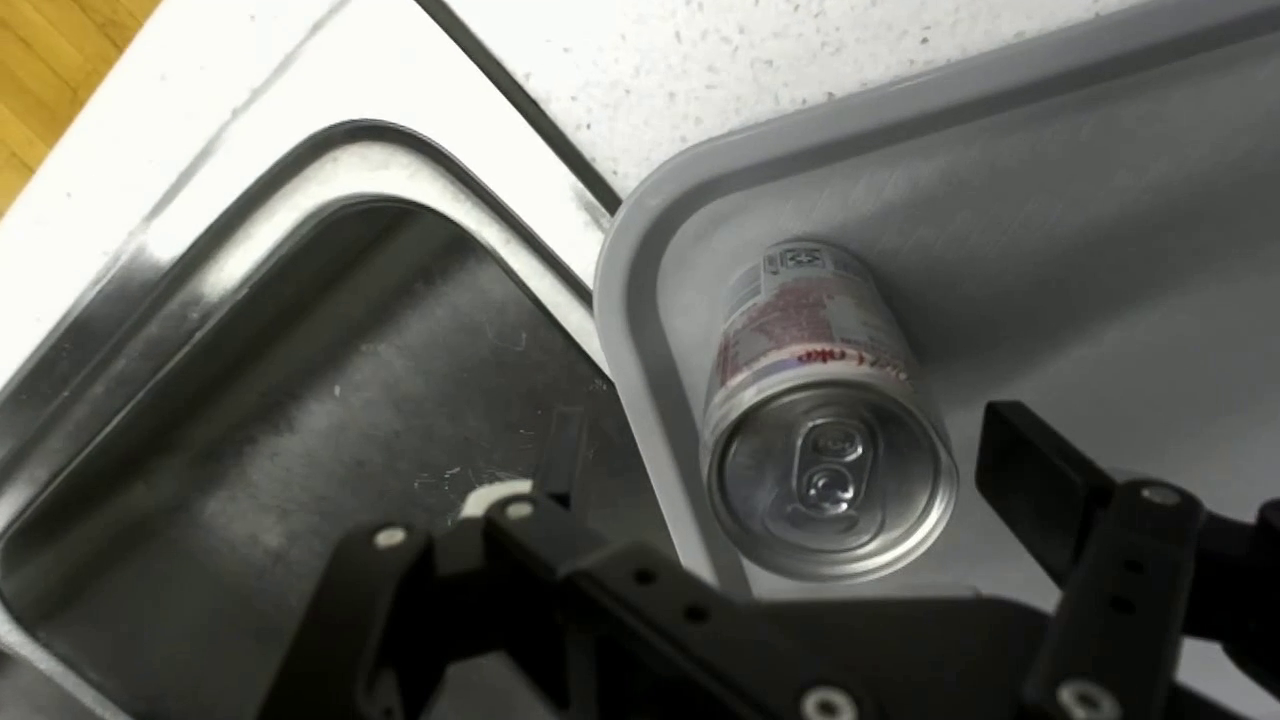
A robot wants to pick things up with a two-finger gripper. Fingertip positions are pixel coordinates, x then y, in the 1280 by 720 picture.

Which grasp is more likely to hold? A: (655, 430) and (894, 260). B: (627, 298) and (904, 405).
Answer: A

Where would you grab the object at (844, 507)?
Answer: [[670, 434], [976, 395]]

